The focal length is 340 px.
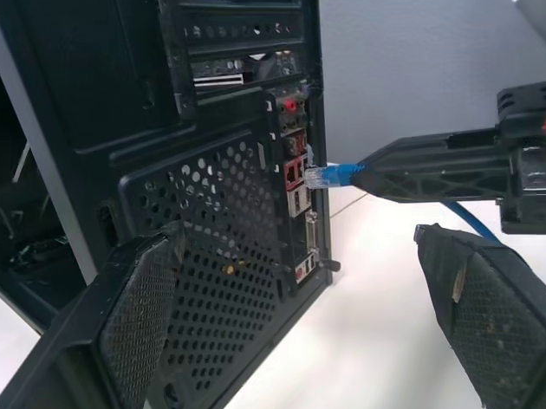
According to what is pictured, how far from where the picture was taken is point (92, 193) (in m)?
0.14

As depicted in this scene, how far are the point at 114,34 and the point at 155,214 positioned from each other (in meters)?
0.07

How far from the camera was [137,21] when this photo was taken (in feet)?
0.45

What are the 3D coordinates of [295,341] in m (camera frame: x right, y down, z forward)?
(0.018, 0.109, 0.271)

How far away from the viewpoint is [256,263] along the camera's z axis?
9.17 inches

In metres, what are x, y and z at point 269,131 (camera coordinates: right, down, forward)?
(-0.002, -0.046, 0.218)

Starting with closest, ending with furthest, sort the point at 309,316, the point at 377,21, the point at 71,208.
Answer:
the point at 71,208
the point at 309,316
the point at 377,21

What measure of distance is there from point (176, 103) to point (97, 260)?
7.7 cm

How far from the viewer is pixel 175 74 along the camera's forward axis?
0.509 feet

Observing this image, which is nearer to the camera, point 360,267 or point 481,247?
point 481,247

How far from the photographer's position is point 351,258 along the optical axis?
1.167 ft

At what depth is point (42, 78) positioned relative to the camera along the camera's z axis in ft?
0.38

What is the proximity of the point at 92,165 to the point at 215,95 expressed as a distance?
7.4cm

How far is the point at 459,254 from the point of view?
0.256 ft

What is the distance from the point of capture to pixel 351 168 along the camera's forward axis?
0.671ft

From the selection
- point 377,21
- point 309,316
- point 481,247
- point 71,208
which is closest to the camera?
point 481,247

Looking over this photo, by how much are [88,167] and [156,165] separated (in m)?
0.03

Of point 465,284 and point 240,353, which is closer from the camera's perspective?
point 465,284

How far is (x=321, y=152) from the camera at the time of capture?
0.878 ft

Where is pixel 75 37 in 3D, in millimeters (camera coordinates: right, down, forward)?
(-70, -59, 121)

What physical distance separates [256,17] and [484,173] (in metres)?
0.14

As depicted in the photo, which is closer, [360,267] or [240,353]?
[240,353]
